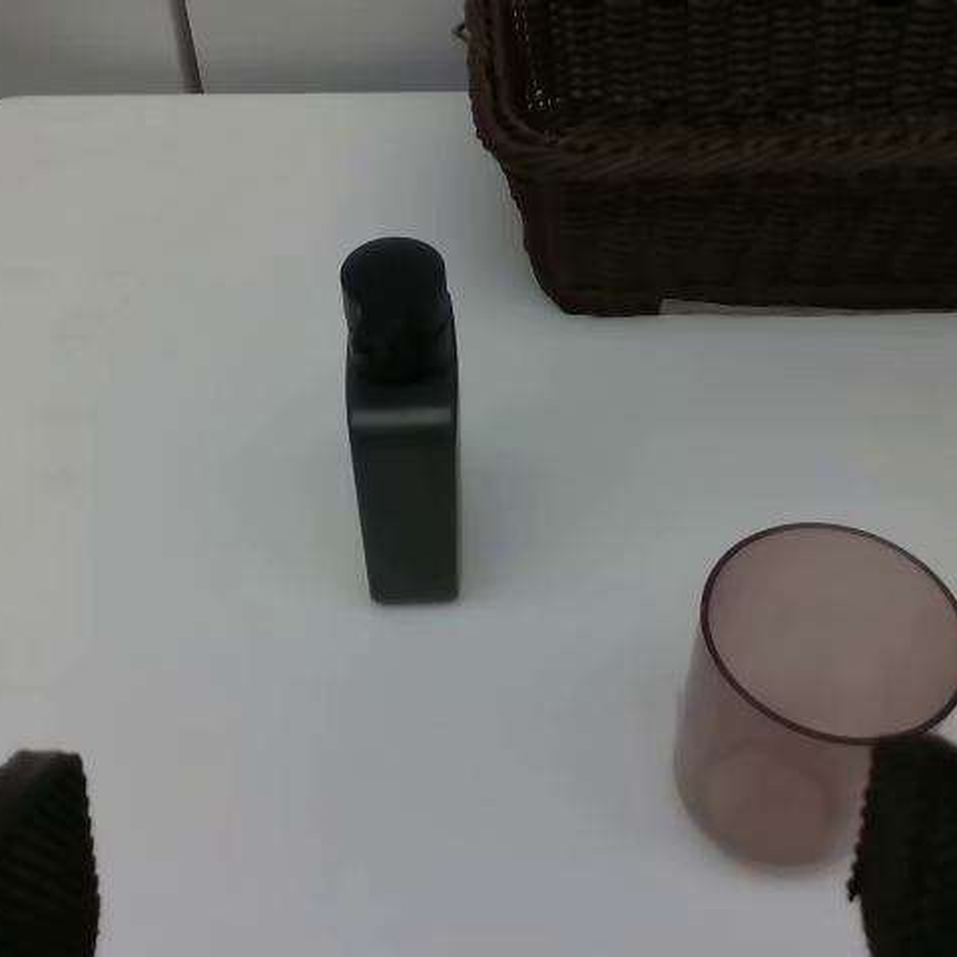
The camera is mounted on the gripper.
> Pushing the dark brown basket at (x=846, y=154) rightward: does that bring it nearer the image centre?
No.
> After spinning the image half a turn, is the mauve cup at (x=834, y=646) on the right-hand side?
No.
